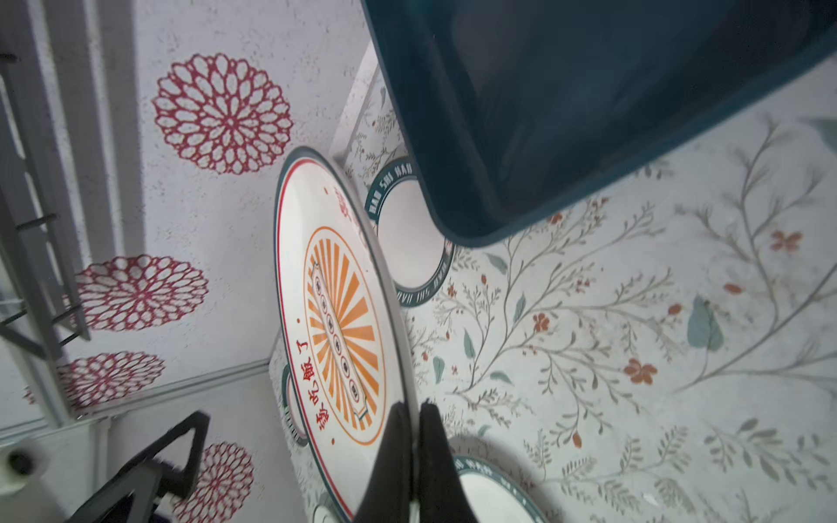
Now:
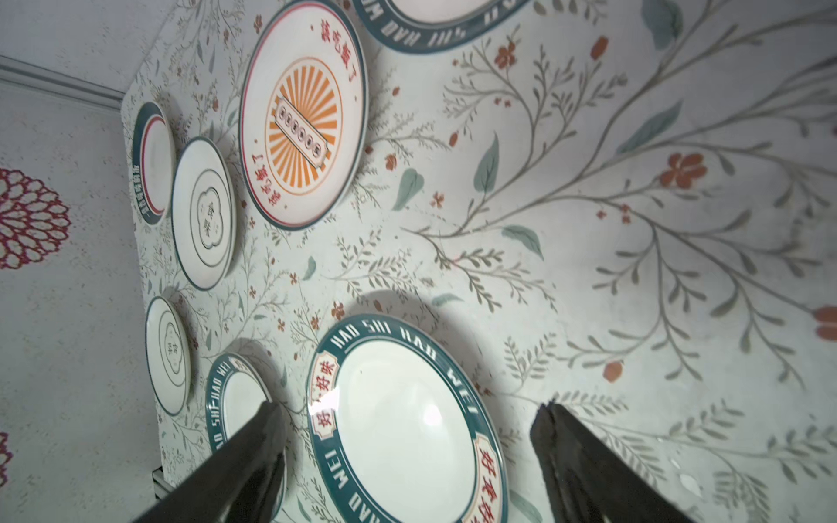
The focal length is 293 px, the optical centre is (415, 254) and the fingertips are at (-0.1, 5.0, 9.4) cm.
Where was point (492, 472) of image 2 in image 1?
out of view
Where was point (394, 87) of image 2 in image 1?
[412, 317]
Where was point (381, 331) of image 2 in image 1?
[458, 467]
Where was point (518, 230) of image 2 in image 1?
[496, 373]
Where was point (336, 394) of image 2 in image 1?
out of view
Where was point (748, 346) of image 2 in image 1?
[615, 399]
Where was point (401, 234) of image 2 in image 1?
[446, 397]
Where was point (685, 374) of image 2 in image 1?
[605, 427]
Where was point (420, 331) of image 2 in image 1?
[475, 458]
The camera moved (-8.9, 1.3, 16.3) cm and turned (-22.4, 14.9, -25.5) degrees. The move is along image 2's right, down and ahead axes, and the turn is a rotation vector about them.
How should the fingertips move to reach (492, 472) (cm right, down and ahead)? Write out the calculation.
Match in image 1: out of view, so can't triangulate
Depth ≈ 17.3 cm
Right of the camera ≈ 4.5 cm
Down from the camera ≈ 12.1 cm
Offset = (right, down, depth) - fingertips = (4.5, 12.1, 17.3) - (-0.1, 5.0, 9.4) = (4.6, 7.1, 7.9) cm
Between the fingers? no
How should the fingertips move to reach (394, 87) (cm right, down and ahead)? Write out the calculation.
Match in image 1: (412, 317)
Lens distortion: small, but non-square pixels can throw off triangulation
Depth ≈ 21.5 cm
Right of the camera ≈ -1.6 cm
Down from the camera ≈ -11.5 cm
Offset = (right, down, depth) - fingertips = (-1.6, -11.5, 21.5) - (-0.1, 5.0, 9.4) = (-1.5, -16.5, 12.1) cm
Between the fingers? no
